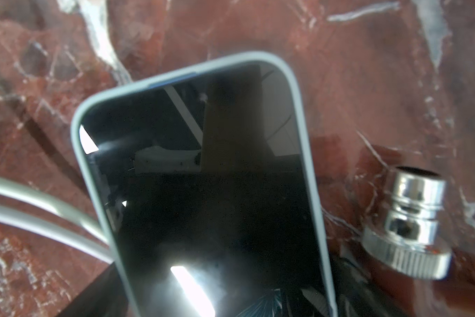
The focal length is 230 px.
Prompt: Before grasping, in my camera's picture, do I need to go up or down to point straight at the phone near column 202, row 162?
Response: Up

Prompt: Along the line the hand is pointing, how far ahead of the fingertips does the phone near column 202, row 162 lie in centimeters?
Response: Approx. 0.6cm

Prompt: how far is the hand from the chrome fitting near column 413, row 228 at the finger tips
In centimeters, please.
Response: Approx. 6.6cm

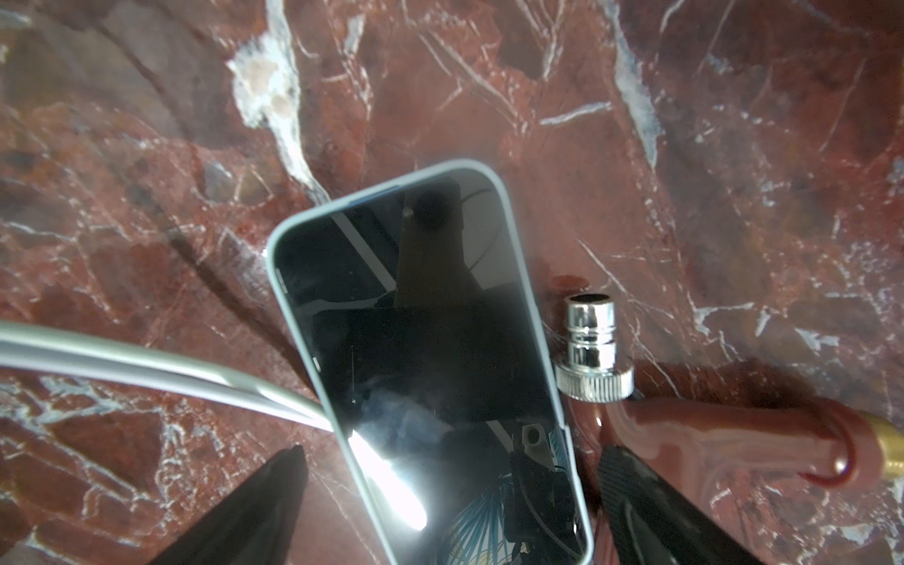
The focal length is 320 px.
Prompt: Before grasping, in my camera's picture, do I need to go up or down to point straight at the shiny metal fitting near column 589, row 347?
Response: Up

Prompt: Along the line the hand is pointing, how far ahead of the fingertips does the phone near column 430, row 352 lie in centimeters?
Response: Approx. 1.9cm

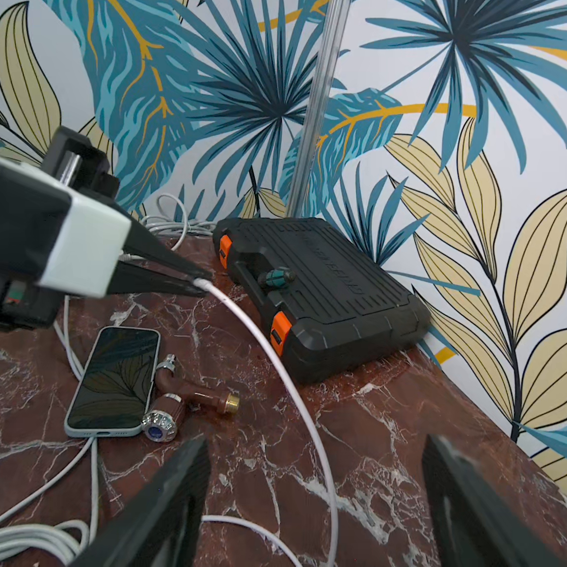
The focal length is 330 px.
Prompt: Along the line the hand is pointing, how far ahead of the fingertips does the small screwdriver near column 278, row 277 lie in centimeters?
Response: Approx. 37.9cm

